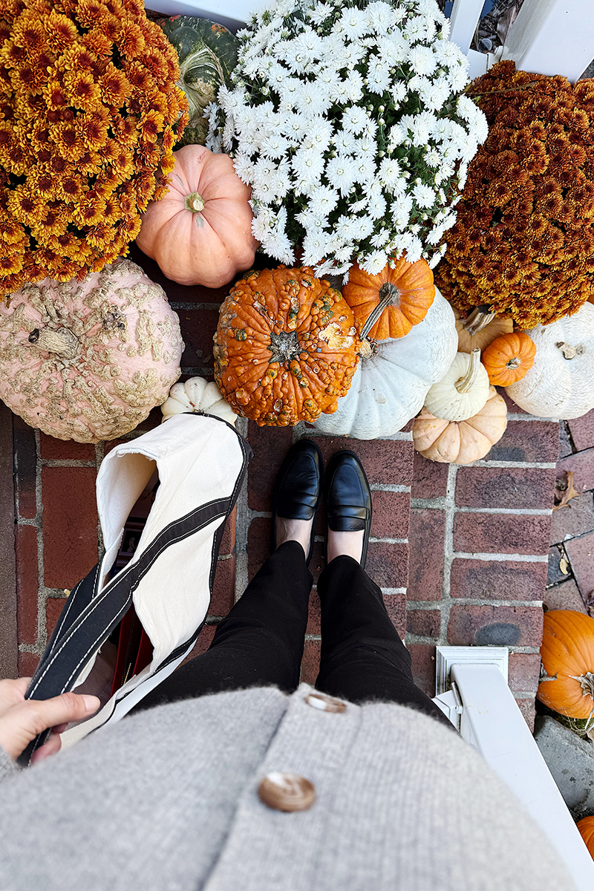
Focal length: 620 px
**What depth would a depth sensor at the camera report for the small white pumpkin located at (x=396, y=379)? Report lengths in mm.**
1176

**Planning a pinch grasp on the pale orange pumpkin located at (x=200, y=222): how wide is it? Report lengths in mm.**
226

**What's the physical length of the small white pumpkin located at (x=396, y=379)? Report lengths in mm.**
317

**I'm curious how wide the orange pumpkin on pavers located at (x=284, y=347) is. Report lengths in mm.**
258

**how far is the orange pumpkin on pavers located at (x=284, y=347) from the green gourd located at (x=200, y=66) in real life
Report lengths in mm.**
487

